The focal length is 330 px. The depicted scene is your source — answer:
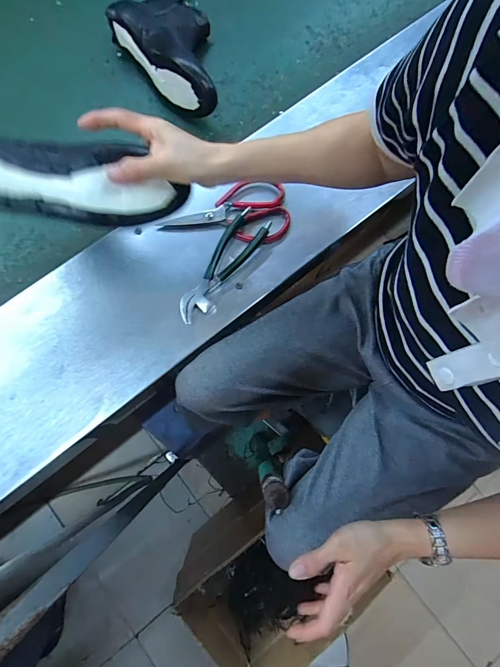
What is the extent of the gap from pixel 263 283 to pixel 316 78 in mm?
404

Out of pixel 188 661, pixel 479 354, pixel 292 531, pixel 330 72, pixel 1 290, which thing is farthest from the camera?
pixel 188 661

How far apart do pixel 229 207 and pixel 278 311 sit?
0.596 feet

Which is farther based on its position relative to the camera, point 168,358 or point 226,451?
point 226,451

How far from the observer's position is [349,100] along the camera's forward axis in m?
0.564

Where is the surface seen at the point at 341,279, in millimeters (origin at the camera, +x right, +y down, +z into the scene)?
(144, -85, 528)

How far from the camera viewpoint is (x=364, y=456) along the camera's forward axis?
0.485m

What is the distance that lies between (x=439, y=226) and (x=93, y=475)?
1269 millimetres

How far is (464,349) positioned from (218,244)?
361 millimetres

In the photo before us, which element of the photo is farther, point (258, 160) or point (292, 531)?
point (292, 531)

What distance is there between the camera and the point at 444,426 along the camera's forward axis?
1.538ft

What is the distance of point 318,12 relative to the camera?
0.641 metres

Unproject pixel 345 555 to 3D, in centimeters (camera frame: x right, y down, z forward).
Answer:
(10.2, 23.7, 35.6)

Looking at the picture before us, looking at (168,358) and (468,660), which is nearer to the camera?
(168,358)

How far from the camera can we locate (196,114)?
56.4cm

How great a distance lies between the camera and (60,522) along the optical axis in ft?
3.830

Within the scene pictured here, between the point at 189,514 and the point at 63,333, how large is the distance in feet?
3.153

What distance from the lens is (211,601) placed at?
920mm

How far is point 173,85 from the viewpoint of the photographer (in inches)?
21.59

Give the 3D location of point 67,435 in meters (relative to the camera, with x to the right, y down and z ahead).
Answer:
(-0.256, 0.142, 0.468)

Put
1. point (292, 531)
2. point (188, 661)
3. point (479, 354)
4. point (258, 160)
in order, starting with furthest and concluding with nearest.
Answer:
point (188, 661) → point (292, 531) → point (258, 160) → point (479, 354)

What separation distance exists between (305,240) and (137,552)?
1201 mm

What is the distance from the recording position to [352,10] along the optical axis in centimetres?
64.4
